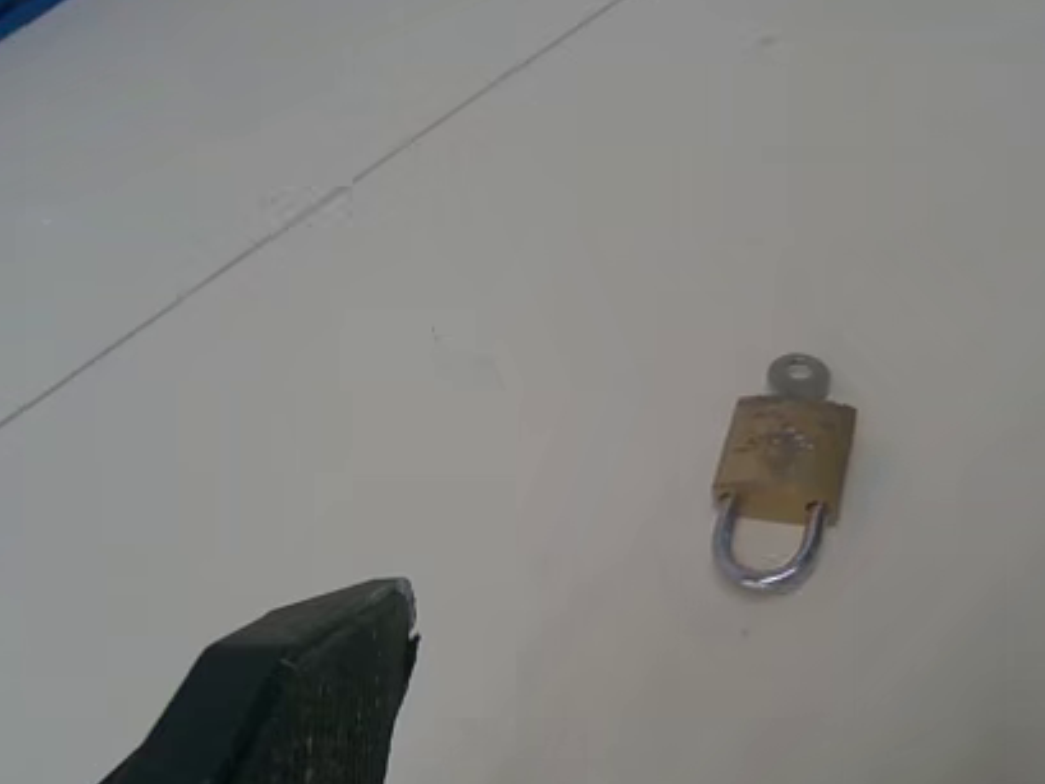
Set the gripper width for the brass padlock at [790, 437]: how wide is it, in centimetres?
It measures about 2.3 centimetres.

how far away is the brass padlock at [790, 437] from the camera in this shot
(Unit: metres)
0.190 metres or so.

